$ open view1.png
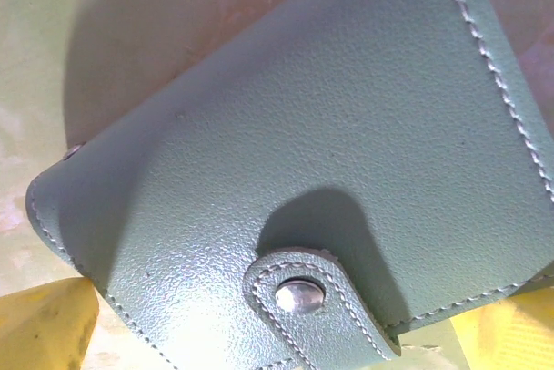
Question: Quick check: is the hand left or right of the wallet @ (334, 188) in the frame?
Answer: left

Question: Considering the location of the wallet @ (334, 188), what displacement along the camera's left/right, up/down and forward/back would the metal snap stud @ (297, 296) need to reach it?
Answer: 0.7 centimeters right / 2.3 centimeters up / 0.4 centimeters back

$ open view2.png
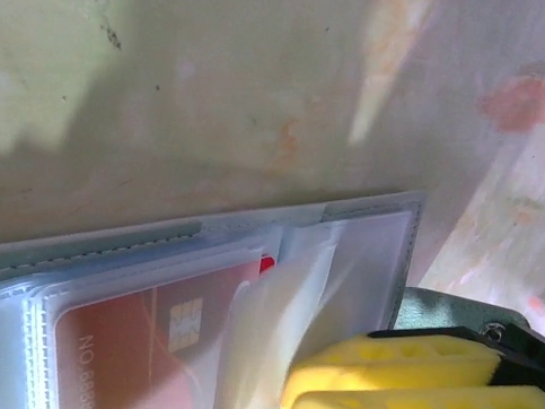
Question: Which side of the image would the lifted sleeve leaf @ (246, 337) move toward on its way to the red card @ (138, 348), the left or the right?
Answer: left

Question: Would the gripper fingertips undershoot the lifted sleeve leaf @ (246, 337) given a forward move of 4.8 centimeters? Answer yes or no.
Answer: no

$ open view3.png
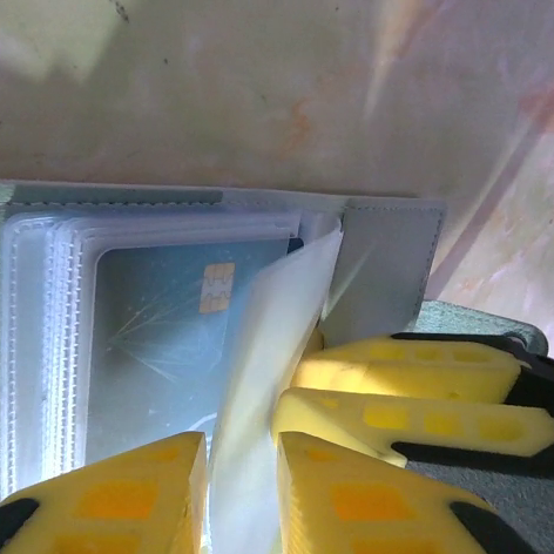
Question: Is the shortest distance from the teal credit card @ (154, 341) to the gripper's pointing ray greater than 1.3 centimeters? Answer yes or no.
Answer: yes

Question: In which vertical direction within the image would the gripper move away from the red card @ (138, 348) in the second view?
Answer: down

